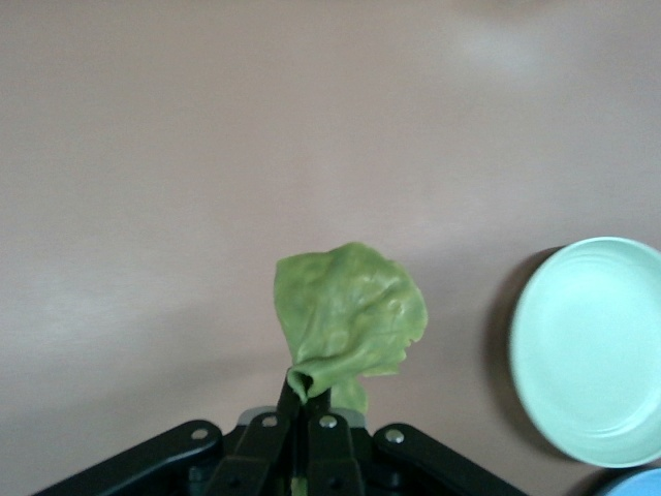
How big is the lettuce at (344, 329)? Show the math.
Actual size: about 5.0 cm
Edge pixels: (287, 339), (426, 316)
Size in the image = sqrt((426 - 287)^2 + (339 - 316)^2) = 141 px
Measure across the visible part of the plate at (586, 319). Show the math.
Actual size: about 18.5 cm
Edge pixels: (585, 240), (585, 461)
Size in the image = 461 - 240 = 221 px
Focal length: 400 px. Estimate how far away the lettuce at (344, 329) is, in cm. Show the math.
Distance = focal length * actual size / size in the image = 400 * 5.0 / 141 = 14.2 cm
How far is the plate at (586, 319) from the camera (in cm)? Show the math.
Distance = focal length * actual size / size in the image = 400 * 18.5 / 221 = 33.5 cm
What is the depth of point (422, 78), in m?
0.362
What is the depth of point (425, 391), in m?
0.338
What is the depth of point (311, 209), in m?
0.334
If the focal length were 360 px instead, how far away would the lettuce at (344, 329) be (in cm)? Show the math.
Distance = focal length * actual size / size in the image = 360 * 5.0 / 141 = 12.8 cm
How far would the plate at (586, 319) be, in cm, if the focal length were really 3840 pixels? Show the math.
Distance = focal length * actual size / size in the image = 3840 * 18.5 / 221 = 321.4 cm
